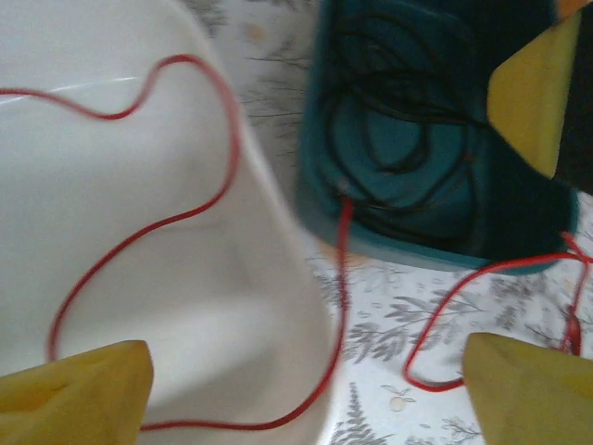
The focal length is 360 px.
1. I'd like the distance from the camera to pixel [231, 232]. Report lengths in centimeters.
21.3 cm
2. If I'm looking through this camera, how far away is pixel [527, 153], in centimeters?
9.1 cm
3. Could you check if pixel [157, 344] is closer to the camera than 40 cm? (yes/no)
Yes
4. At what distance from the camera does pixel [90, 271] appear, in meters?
0.190 m
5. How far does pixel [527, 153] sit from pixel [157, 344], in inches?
7.3 in
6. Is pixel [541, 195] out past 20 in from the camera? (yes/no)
No
